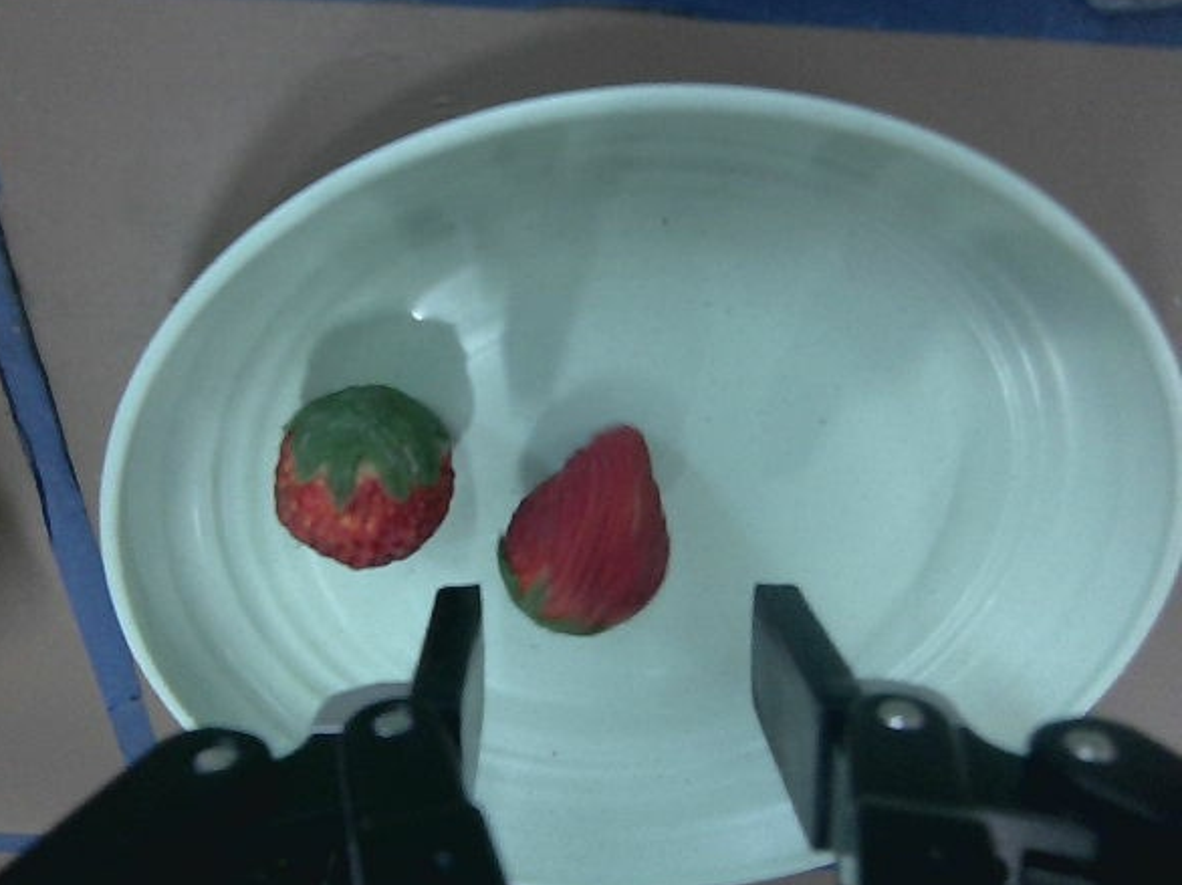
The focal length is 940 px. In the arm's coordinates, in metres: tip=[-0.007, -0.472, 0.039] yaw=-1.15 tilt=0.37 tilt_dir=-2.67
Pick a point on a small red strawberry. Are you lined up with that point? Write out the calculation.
Small red strawberry: at (364, 466)
Going straight down, the gripper lands at: (615, 577)
Error right in the image: about -0.042 m
Error up in the image: about 0.029 m
Image right, in the arm's axes = (cos(yaw), sin(yaw)) = (cos(-1.15), sin(-1.15)) = (0.408, -0.913)
Image up, in the arm's axes = (-sin(yaw), cos(yaw)) = (0.913, 0.408)
Move = error right * image right + error up * image up = -0.042 * (0.408, -0.913) + 0.029 * (0.913, 0.408) = (0.009, 0.050) m
Goal = tip + move = (-0.007, -0.472) + (0.009, 0.050) = (0.002, -0.422) m
Length of the move = sqrt(0.009^2 + 0.050^2) = 0.051 m
Lined up (within 0.02 m)? 0.051 >= 0.02, so no
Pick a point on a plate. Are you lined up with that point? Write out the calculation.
Plate: at (896, 386)
Going straight down, the gripper lands at: (615, 577)
Error right in the image: about 0.052 m
Error up in the image: about 0.027 m
Image right, in the arm's axes = (cos(yaw), sin(yaw)) = (cos(-1.15), sin(-1.15)) = (0.408, -0.913)
Image up, in the arm's axes = (-sin(yaw), cos(yaw)) = (0.913, 0.408)
Move = error right * image right + error up * image up = 0.052 * (0.408, -0.913) + 0.027 * (0.913, 0.408) = (0.046, -0.036) m
Goal = tip + move = (-0.007, -0.472) + (0.046, -0.036) = (0.039, -0.508) m
Length of the move = sqrt(0.046^2 + (-0.036)^2) = 0.058 m
Lined up (within 0.02 m)? 0.058 >= 0.02, so no
